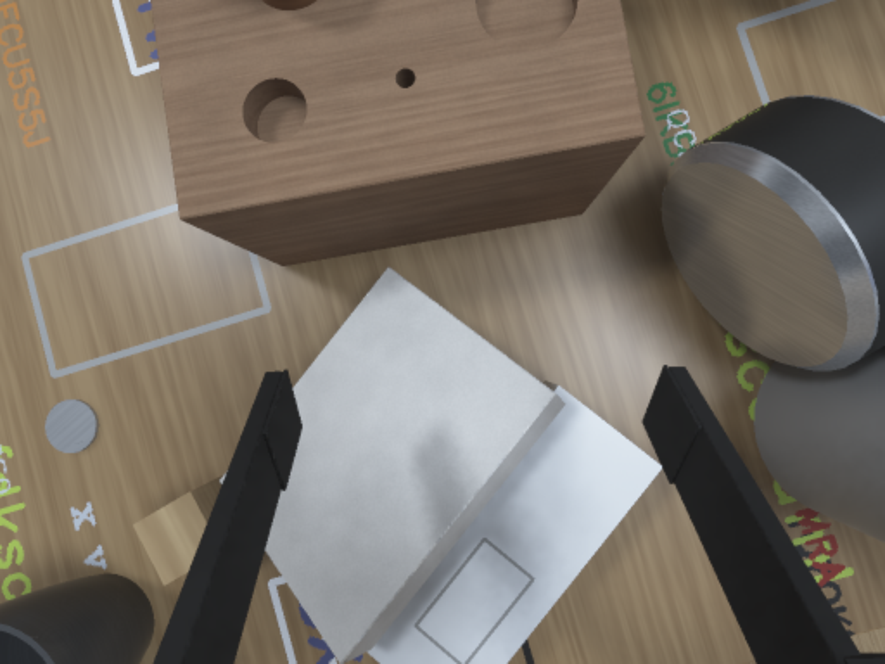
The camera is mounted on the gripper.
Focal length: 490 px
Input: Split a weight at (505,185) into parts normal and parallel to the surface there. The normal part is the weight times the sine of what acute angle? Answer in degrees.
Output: 0
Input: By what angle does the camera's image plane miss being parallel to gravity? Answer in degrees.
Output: 86
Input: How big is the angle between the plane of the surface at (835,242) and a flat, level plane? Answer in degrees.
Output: 45
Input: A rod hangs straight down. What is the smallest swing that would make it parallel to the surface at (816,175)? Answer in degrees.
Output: 70
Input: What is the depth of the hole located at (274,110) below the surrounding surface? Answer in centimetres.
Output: 1.0
